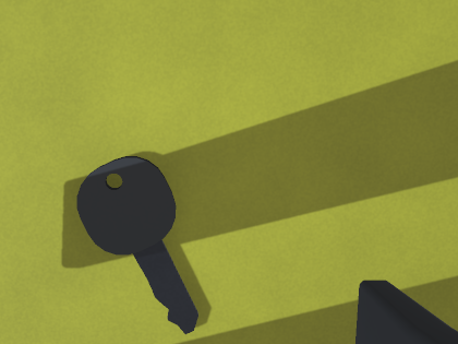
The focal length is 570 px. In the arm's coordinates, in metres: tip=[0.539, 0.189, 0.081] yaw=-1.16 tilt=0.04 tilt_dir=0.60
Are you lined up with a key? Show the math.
Key: pixel (137, 227)
Spot straight below the gripper: (108, 274)
Offset right in the image ≈ 0.007 m
Offset up in the image ≈ 0.012 m
Image right, in the arm's axes = (cos(yaw), sin(yaw)) = (cos(-1.16), sin(-1.16)) = (0.399, -0.917)
Image up, in the arm's axes = (-sin(yaw), cos(yaw)) = (0.917, 0.399)
Move = offset right × image right + offset up × image up = 0.007 × (0.399, -0.917) + 0.012 × (0.917, 0.399) = (0.014, -0.002) m
Target = tip + move = (0.539, 0.189) + (0.014, -0.002) = (0.553, 0.187) m
Length of the move = √(0.014² + (-0.002)²) = 0.014 m
Lined up (within 0.02 m)? 0.014 < 0.02, so yes
